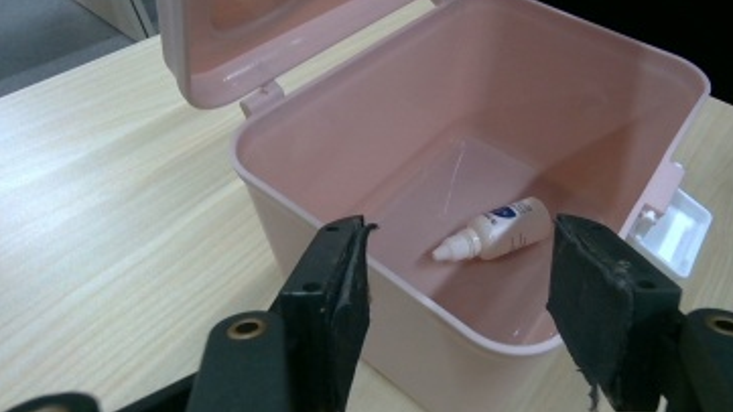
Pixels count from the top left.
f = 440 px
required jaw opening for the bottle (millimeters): 30
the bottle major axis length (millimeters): 89
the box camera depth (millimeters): 332
